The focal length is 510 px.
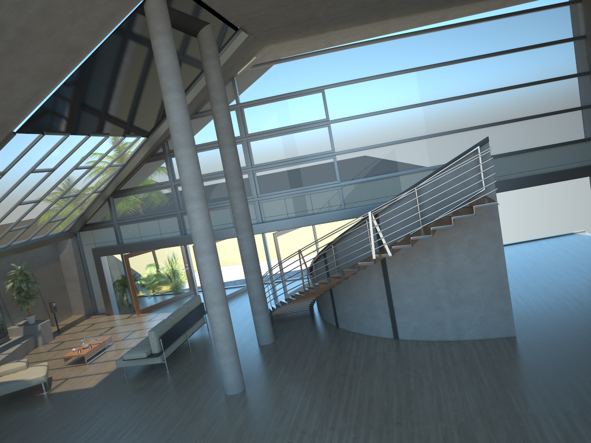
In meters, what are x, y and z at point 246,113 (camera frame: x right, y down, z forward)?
(-1.42, -3.09, 14.70)

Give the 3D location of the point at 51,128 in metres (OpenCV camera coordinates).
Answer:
(-4.71, -1.78, 9.86)

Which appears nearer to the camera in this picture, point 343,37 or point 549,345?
point 549,345

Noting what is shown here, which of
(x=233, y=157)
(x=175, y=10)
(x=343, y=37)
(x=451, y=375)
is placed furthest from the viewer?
(x=343, y=37)

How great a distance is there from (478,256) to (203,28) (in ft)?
23.2

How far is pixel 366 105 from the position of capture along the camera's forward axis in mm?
14245

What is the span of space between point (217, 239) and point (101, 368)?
4.94 meters

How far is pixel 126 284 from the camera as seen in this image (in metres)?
17.9

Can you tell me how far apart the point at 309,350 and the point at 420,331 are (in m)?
2.27

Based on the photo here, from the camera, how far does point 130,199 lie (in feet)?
53.0

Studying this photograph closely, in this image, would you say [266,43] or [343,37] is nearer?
[266,43]

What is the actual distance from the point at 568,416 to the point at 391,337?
4.07m

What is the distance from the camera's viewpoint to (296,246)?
15.5 m

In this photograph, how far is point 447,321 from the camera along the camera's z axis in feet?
31.4

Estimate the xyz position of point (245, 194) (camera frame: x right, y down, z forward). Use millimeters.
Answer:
(-1079, -580, 11057)

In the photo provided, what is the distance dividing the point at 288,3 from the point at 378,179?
5629 mm

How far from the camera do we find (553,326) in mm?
9421

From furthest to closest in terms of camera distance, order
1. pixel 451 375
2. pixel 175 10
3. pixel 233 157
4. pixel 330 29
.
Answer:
pixel 330 29 → pixel 233 157 → pixel 175 10 → pixel 451 375

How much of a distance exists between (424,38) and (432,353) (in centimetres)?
887

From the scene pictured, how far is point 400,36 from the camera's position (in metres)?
13.9

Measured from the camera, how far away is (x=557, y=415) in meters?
6.60

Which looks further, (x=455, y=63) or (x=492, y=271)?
(x=455, y=63)

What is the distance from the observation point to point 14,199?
38.0 feet
